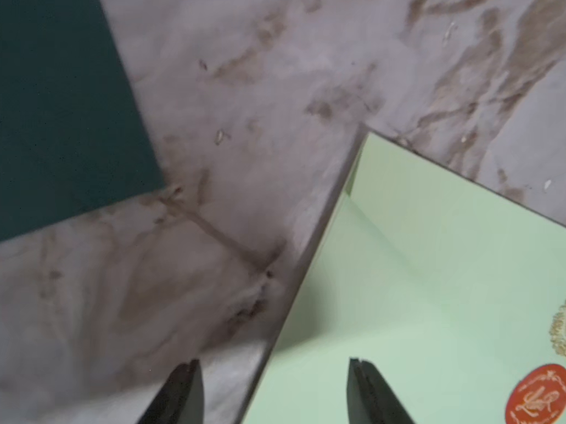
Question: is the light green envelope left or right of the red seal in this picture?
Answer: left

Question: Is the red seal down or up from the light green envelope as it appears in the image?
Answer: down

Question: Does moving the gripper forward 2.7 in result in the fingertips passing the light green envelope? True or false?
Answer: true

